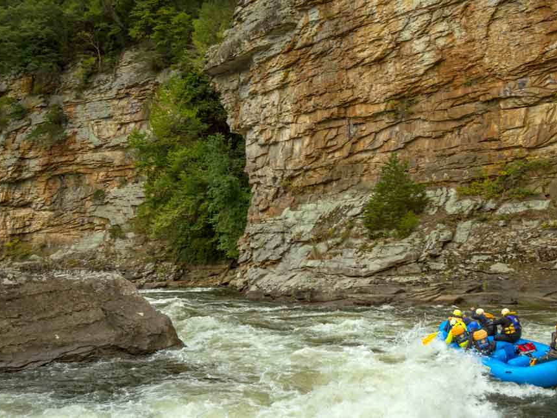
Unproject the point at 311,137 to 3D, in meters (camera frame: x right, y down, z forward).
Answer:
(1.37, -2.97, 22.12)

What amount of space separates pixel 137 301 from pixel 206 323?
2781 mm

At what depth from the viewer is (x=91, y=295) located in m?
12.5

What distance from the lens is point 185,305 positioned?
61.1 ft

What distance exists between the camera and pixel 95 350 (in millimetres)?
11478

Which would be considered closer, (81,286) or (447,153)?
(81,286)

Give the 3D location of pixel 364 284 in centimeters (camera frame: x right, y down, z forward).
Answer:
(289, 250, 1768)

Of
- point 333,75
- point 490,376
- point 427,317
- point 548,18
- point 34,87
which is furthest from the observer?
point 34,87

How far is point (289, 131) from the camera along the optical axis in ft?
74.3

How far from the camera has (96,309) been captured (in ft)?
40.1

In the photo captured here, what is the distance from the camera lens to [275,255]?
2139cm

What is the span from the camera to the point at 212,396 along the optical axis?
8.68 m

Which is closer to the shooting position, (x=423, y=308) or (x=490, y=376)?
(x=490, y=376)

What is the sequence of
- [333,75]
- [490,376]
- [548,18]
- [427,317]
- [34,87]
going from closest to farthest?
[490,376] → [427,317] → [548,18] → [333,75] → [34,87]

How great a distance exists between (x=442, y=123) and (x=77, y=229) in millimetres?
22071

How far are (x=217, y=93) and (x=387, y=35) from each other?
11391mm

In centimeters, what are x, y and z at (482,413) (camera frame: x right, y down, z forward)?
(300, 301, 769)

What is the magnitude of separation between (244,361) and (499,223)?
1019 cm

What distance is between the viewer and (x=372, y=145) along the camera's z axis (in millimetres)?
20690

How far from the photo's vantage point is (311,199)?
2179 centimetres

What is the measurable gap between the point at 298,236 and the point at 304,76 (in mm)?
6653

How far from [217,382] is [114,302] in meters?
4.12

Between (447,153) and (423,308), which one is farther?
(447,153)
